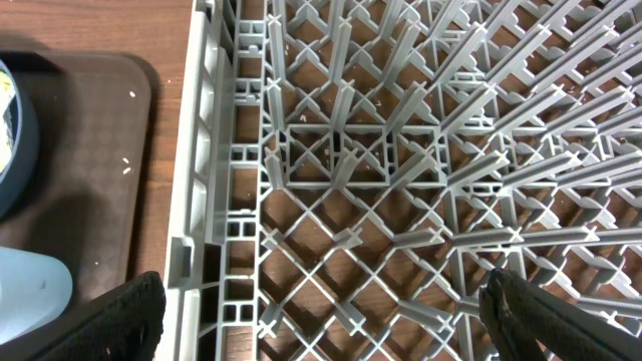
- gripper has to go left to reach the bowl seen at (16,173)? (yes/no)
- yes
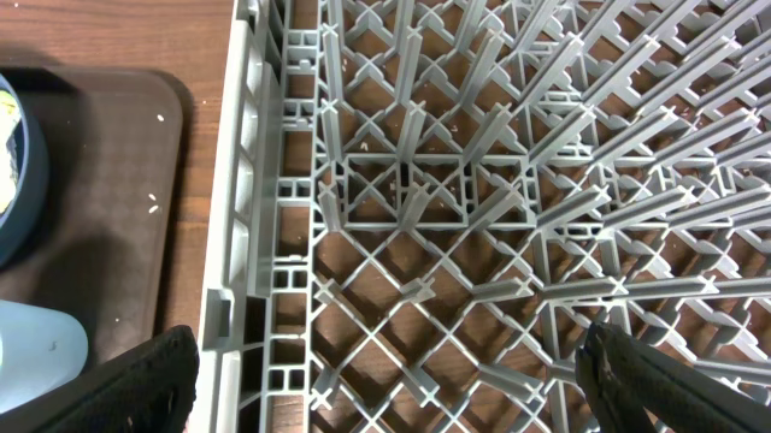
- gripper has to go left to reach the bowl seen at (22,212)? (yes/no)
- yes
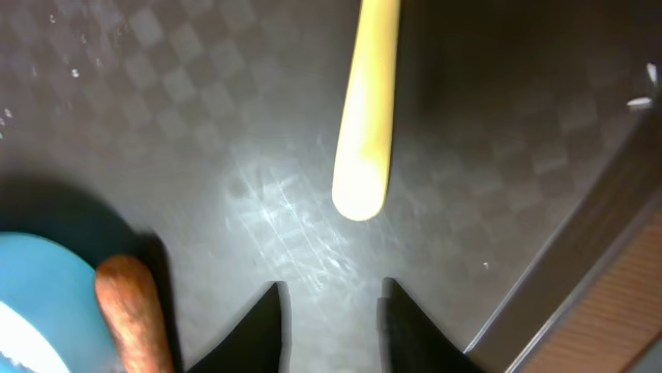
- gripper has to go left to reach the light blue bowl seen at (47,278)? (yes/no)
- yes
